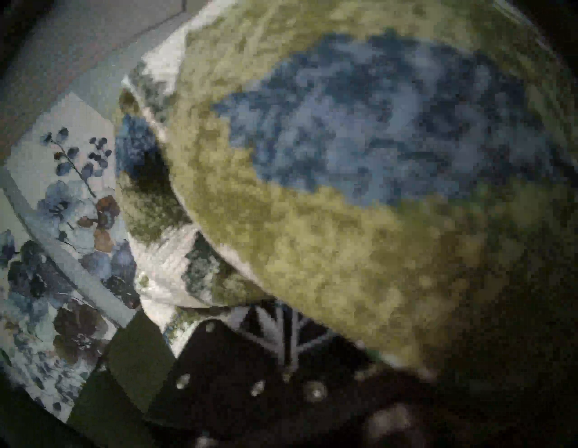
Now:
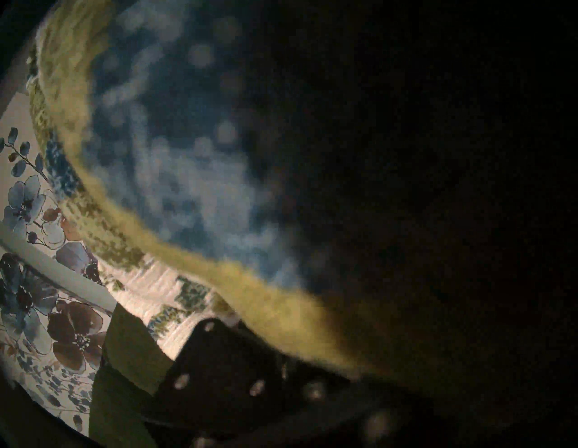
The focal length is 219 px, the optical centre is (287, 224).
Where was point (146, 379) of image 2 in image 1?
[140, 394]
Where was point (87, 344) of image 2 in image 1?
[87, 345]
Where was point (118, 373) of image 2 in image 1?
[114, 381]
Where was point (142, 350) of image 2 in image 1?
[142, 368]
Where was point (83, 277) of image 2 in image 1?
[102, 285]
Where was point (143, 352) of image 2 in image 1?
[143, 370]
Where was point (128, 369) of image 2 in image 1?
[125, 381]
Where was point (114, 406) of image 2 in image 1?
[104, 407]
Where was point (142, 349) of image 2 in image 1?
[143, 367]
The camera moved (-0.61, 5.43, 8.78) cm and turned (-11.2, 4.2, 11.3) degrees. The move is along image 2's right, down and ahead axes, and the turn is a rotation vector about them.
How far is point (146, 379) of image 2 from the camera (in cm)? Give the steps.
Match in image 1: (140, 394)
Lens distortion: too large to triangulate
Estimated depth: about 44.7 cm
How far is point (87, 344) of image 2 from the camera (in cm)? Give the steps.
Match in image 1: (87, 345)
Lens distortion: too large to triangulate
Estimated depth: about 67.9 cm
